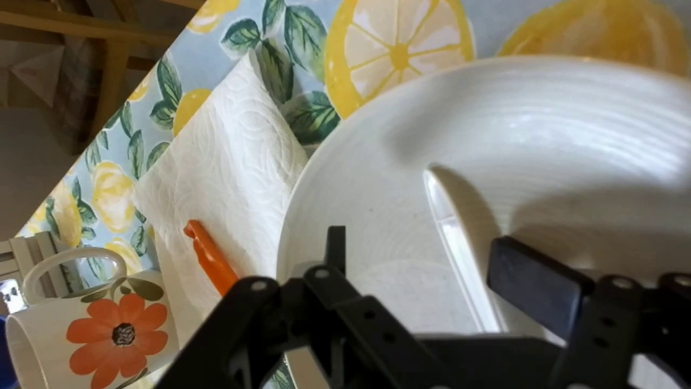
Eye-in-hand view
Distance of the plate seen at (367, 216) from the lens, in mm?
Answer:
183 mm
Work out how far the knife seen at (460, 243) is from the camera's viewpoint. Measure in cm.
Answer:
16.0 cm
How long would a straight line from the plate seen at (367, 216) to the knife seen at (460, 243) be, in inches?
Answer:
1.7 in
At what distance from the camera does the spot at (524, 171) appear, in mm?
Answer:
140 mm
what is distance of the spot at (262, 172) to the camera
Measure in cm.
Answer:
22.9 cm
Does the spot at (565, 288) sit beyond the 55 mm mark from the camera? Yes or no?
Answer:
yes
